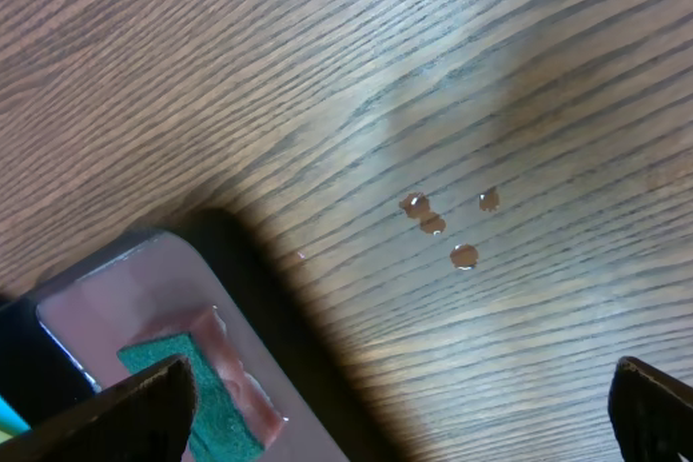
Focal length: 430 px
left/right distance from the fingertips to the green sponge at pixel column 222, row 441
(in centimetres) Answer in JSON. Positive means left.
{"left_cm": 10.5}
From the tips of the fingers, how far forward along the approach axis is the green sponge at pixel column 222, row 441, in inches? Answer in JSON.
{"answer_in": 4.0}
